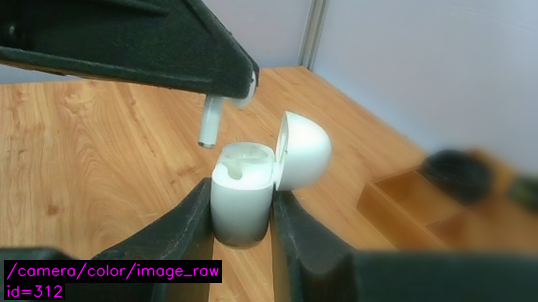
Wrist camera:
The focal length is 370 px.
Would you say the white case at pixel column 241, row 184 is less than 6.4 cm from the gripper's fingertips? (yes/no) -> Yes
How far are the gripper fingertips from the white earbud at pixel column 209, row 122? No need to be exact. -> 4 cm.
